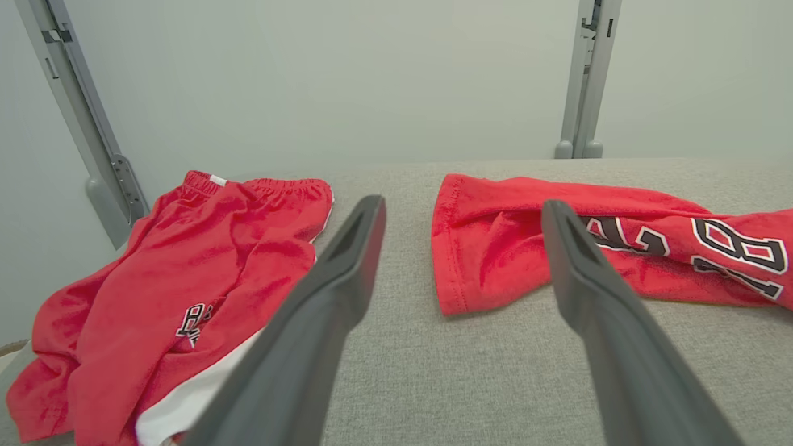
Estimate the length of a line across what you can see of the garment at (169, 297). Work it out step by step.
True span ≈ 25.1 cm
Edge pixels: (40, 438), (277, 180)
Apparent span = √((277 - 40)² + (438 - 180)²) = 350 px
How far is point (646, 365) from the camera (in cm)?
6.2
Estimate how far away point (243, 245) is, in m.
0.32
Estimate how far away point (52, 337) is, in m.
0.24
